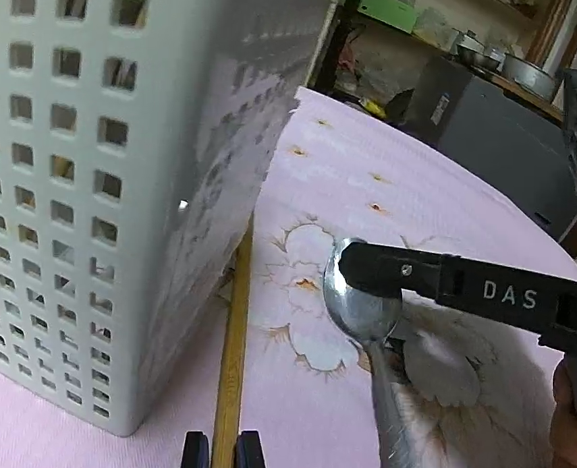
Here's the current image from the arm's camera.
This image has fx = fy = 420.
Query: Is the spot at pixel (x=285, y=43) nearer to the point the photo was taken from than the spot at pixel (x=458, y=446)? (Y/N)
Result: Y
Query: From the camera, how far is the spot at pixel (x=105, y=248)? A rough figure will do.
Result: 3 in
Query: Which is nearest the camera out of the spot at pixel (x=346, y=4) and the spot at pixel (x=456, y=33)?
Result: The spot at pixel (x=346, y=4)
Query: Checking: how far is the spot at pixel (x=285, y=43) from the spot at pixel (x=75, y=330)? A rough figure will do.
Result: 3 in
